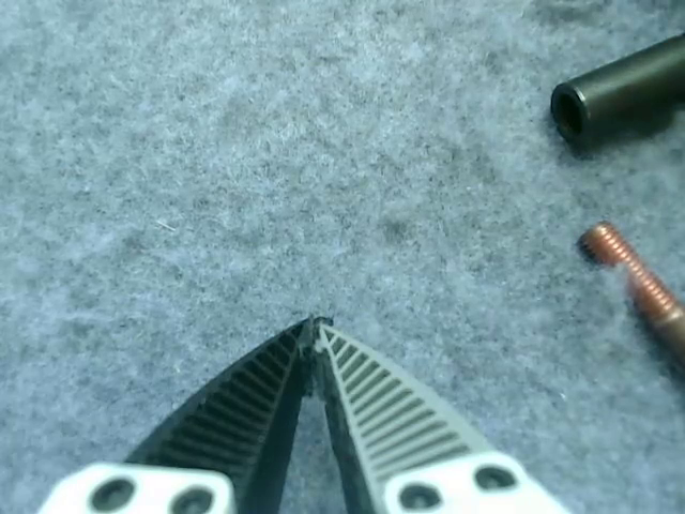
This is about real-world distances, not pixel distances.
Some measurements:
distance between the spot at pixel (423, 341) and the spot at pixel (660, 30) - 4 inches
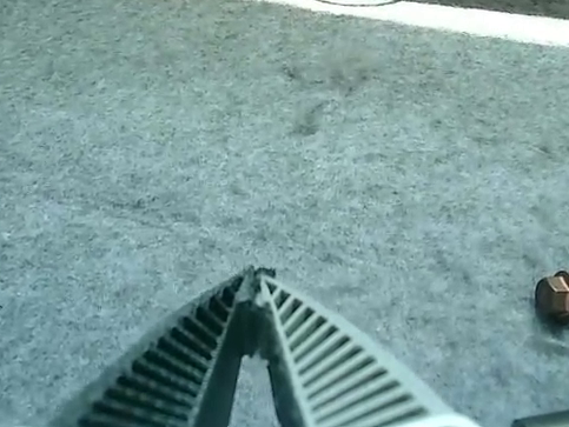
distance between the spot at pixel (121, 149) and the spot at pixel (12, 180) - 2 inches
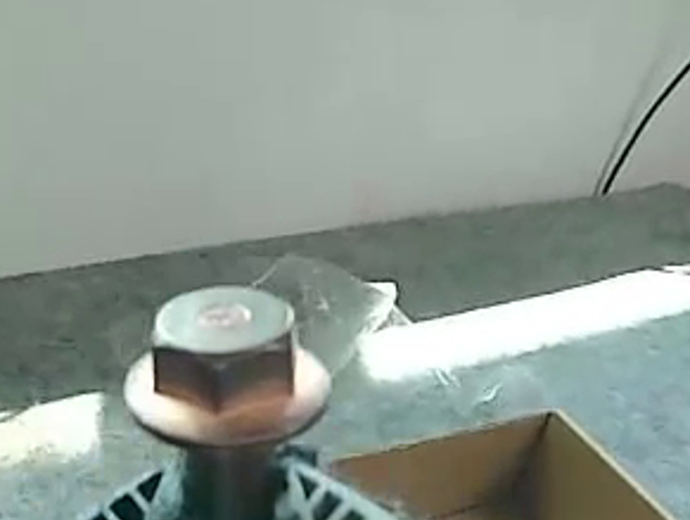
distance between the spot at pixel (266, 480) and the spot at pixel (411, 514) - 13 inches
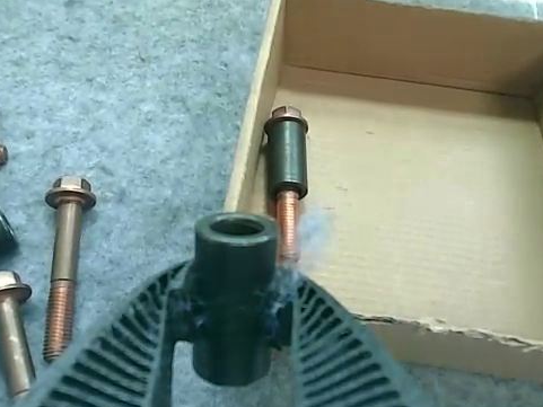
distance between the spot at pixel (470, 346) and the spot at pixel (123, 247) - 5 inches
